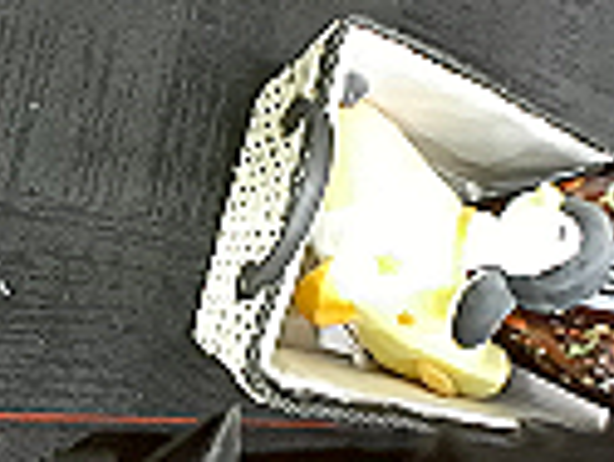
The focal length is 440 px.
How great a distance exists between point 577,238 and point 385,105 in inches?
7.89

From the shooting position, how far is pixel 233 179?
1.508ft

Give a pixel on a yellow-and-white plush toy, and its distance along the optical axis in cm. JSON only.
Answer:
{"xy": [405, 272], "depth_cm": 36.8}

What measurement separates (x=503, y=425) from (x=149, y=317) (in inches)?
13.21

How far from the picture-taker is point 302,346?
47.2cm

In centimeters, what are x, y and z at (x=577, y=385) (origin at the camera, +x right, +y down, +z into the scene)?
(23.4, 13.5, 38.3)

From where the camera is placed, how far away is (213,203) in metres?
0.45

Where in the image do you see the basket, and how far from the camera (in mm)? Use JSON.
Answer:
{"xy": [243, 233], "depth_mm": 379}

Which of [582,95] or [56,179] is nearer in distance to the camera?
[56,179]

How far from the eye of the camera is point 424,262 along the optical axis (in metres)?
0.36

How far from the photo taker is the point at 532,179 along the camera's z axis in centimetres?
50.8

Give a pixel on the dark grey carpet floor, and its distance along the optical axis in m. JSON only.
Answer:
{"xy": [36, 184], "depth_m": 0.382}

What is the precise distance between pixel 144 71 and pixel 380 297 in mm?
310

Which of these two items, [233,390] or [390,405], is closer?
[390,405]

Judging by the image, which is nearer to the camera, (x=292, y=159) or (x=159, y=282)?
(x=292, y=159)

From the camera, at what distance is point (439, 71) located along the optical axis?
14.60 inches

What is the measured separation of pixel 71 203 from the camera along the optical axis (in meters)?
0.39

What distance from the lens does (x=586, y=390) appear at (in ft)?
1.23

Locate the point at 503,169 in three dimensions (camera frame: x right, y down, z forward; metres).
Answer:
(0.218, -0.068, 0.496)

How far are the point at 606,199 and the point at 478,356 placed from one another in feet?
0.61
